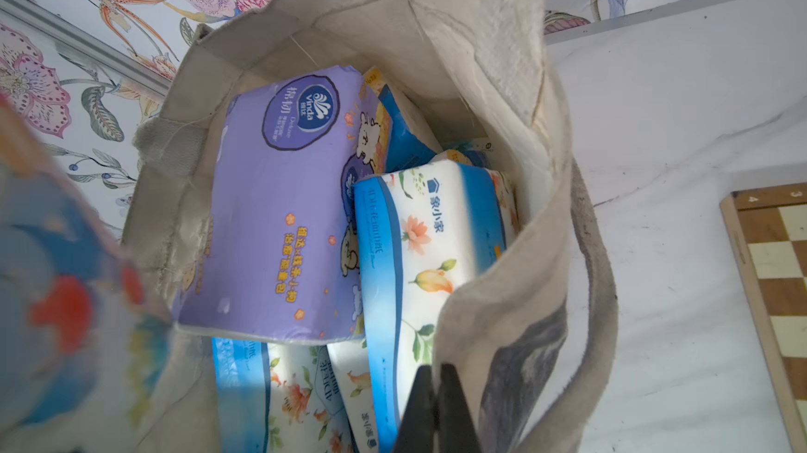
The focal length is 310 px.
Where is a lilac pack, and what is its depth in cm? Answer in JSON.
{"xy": [270, 284], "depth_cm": 14.3}
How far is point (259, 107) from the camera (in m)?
0.180
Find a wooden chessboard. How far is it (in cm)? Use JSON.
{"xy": [776, 221], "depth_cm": 24.6}
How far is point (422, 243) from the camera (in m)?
0.141
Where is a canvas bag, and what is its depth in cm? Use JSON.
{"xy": [393, 7], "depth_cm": 16.2}
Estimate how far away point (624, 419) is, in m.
0.276
